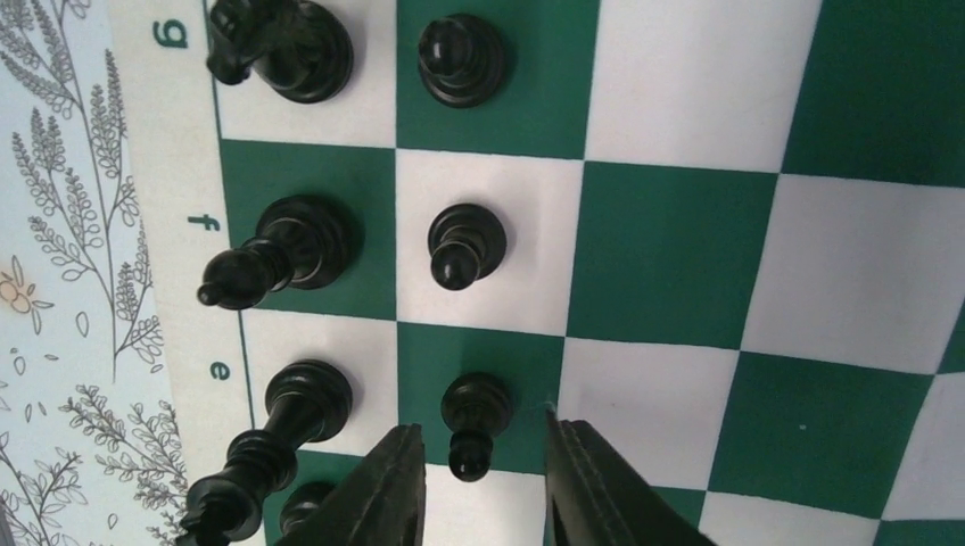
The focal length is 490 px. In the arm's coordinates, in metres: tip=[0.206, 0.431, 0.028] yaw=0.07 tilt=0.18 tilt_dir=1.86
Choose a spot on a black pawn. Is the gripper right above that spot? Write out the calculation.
Black pawn: pixel (476, 412)
Where the gripper would land: (494, 450)
Offset right in the picture ≈ -0.005 m
Offset up in the picture ≈ 0.003 m
Picture right, in the arm's axes = (cos(yaw), sin(yaw)) = (cos(0.07), sin(0.07)) = (0.998, 0.070)
Picture up, in the arm's axes = (-sin(yaw), cos(yaw)) = (-0.070, 0.998)
Move = offset right × picture right + offset up × picture up = -0.005 × (0.998, 0.070) + 0.003 × (-0.070, 0.998) = (-0.005, 0.003) m
Target = tip + move = (0.206, 0.431) + (-0.005, 0.003) = (0.201, 0.434) m
Length of the move = √((-0.005)² + 0.003²) = 0.006 m
Lined up (within 0.02 m)? 0.006 < 0.02, so yes
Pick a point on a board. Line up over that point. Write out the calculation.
Board: pixel (683, 250)
Where the gripper would land: (494, 450)
Offset right in the picture ≈ 0.038 m
Offset up in the picture ≈ 0.036 m
Picture right, in the arm's axes = (cos(yaw), sin(yaw)) = (cos(0.07), sin(0.07)) = (0.998, 0.070)
Picture up, in the arm's axes = (-sin(yaw), cos(yaw)) = (-0.070, 0.998)
Move = offset right × picture right + offset up × picture up = 0.038 × (0.998, 0.070) + 0.036 × (-0.070, 0.998) = (0.035, 0.039) m
Target = tip + move = (0.206, 0.431) + (0.035, 0.039) = (0.241, 0.470) m
Length of the move = √(0.035² + 0.039²) = 0.052 m
Lined up to begin with (within 0.02 m)? 0.052 ≥ 0.02, so no
